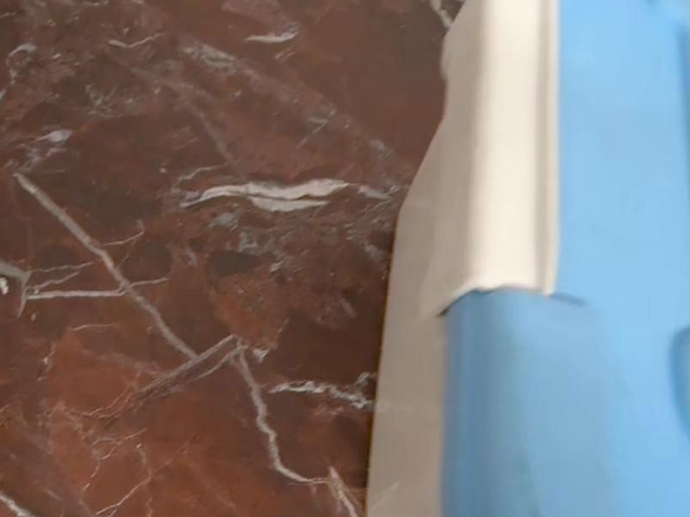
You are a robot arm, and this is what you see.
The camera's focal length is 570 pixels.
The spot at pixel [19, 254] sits 28.6 centimetres from the camera.
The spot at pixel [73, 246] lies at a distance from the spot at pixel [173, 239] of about 5.4 centimetres.
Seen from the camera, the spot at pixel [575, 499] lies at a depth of 11.4 centimetres.
